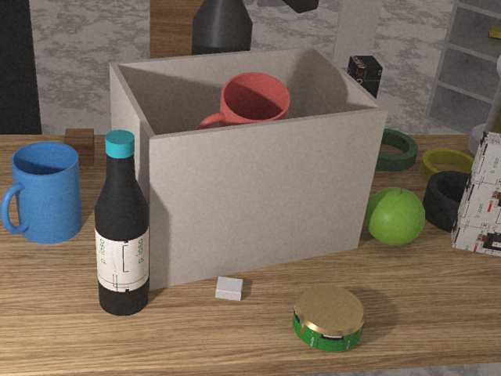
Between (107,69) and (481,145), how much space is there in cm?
227.6

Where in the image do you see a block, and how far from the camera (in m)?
(228,288), 0.860 m

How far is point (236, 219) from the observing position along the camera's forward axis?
0.853m

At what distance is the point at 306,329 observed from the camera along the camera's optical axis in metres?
0.798

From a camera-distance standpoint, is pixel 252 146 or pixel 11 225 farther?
pixel 11 225

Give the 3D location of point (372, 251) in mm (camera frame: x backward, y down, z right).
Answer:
(-968, 89, 171)

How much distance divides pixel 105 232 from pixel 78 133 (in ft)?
1.195

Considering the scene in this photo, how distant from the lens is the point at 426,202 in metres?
1.039

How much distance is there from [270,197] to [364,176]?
133 mm

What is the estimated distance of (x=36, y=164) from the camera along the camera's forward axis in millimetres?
937

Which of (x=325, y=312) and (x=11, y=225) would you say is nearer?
(x=325, y=312)

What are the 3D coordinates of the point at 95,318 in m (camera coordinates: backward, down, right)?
(-0.818, 0.155, -0.185)

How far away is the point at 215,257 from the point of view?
0.876 meters

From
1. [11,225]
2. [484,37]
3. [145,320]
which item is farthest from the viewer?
[484,37]

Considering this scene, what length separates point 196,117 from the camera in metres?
0.978

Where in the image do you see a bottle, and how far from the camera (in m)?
(121, 231), 0.752 m

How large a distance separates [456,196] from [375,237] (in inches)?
7.72

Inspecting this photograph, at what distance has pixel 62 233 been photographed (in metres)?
0.919

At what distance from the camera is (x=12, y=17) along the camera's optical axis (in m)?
2.022
